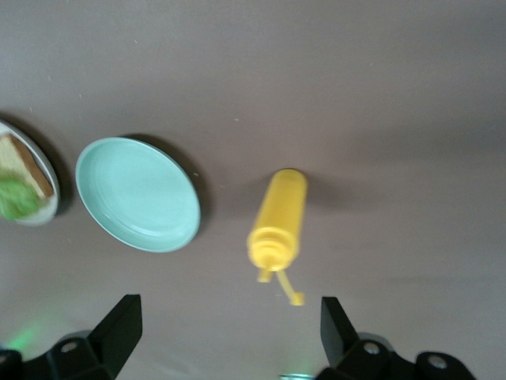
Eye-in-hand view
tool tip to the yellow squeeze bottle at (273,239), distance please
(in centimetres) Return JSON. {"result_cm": 13.1}
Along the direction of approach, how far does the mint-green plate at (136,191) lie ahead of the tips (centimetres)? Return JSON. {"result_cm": 32.5}
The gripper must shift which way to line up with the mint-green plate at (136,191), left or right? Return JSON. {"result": "left"}
